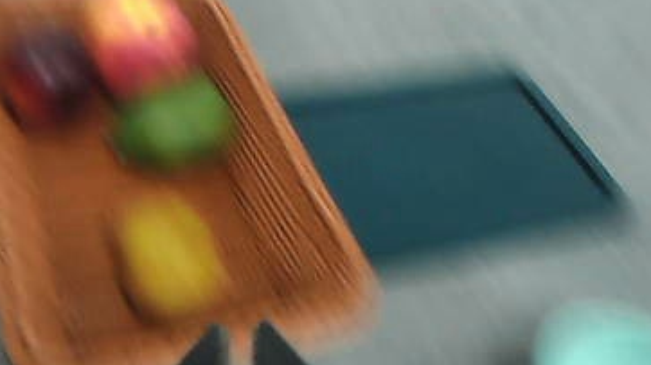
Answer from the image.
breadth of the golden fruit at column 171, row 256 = 5.2cm.
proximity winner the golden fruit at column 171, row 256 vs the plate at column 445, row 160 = The golden fruit.
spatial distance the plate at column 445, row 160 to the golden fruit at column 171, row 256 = 25.7cm.
